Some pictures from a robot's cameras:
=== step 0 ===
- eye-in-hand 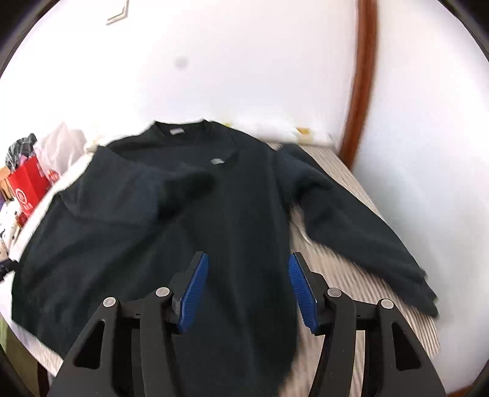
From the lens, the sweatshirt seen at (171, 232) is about 24 cm away.
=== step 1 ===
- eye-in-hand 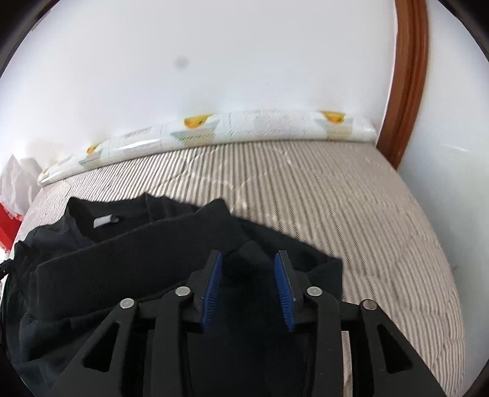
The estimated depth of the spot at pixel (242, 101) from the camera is 29 cm.
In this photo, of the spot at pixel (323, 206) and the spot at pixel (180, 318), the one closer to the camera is the spot at pixel (180, 318).
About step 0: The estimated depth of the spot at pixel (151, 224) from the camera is 24 cm.
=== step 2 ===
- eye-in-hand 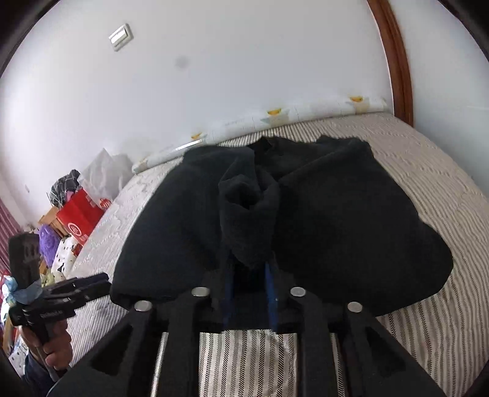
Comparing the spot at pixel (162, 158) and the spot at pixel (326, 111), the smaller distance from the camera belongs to the spot at pixel (326, 111).
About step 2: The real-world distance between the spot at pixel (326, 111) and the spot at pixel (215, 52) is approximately 35 cm.
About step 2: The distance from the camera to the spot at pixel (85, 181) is 54 cm.
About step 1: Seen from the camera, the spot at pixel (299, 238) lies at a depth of 18 cm.
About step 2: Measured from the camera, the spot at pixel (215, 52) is 40 cm away.
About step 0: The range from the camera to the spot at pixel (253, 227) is 26 cm.
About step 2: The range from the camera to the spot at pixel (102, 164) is 57 cm.
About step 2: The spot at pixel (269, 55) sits 40 cm from the camera.
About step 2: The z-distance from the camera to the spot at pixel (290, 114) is 46 cm.
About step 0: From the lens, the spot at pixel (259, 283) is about 20 cm away.
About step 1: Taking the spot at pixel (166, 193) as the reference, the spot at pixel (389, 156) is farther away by 11 cm.
